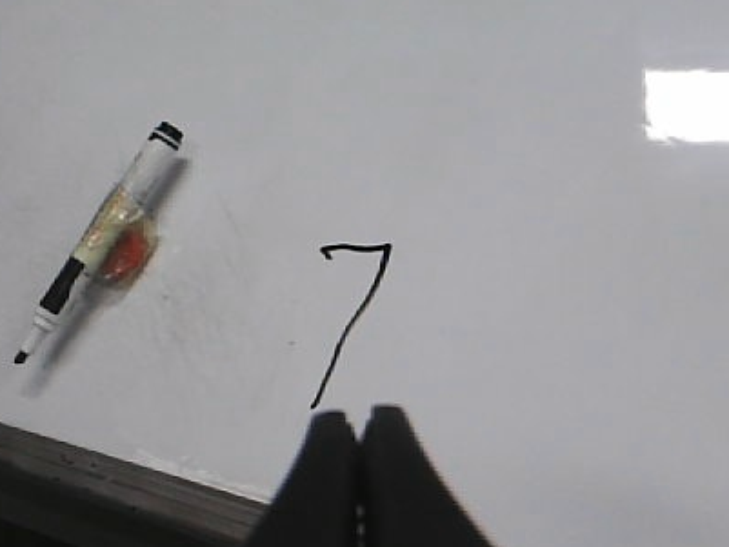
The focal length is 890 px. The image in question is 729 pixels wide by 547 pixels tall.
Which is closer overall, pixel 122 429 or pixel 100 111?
pixel 122 429

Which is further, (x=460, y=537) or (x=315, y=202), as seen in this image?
(x=315, y=202)

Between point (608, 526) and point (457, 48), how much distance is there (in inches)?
8.68

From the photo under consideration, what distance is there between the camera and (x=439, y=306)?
379 mm

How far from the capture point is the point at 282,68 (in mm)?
454

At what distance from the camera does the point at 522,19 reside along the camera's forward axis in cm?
40.6

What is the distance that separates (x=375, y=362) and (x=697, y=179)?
0.493 feet

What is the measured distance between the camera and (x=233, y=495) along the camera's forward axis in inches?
15.27

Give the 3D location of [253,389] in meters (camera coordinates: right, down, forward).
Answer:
(-0.050, 0.052, 0.402)

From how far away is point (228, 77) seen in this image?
46.7 cm

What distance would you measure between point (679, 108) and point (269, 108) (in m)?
0.197

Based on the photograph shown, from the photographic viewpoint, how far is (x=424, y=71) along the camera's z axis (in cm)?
41.9

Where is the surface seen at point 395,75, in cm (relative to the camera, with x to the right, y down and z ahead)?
(1.5, -9.6, 42.5)

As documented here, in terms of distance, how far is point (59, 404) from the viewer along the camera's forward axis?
1.453 feet

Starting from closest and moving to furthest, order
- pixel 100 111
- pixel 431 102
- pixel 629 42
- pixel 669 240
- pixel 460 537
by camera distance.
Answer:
pixel 460 537 → pixel 669 240 → pixel 629 42 → pixel 431 102 → pixel 100 111

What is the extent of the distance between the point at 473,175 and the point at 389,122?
5.2 cm

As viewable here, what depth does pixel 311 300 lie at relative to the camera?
0.404m

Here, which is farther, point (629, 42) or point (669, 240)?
point (629, 42)

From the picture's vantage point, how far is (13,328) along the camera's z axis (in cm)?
47.2

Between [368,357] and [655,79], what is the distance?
16.9 centimetres

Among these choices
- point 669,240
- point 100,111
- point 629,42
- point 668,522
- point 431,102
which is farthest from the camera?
point 100,111

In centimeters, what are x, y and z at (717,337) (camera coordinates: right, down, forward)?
(13.0, 2.3, 33.1)

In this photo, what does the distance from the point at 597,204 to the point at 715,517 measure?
12.6 centimetres
